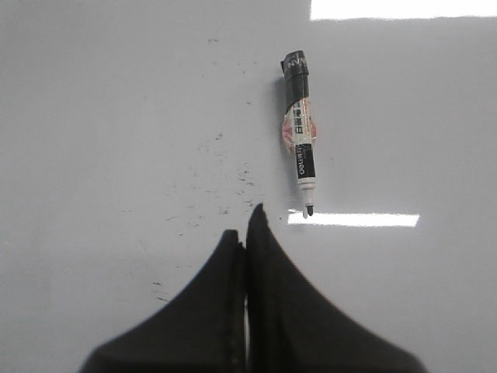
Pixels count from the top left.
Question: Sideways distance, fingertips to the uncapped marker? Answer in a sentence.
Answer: The left-right offset of the uncapped marker with respect to the end effector is 0.045 metres right.

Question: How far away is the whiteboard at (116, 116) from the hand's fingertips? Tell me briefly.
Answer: The whiteboard lies roughly 0.275 metres from the fingertips.

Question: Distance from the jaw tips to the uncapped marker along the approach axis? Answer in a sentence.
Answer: Projected onto the approach axis, the distance from the fingertips to the uncapped marker comes to 0.209 metres.

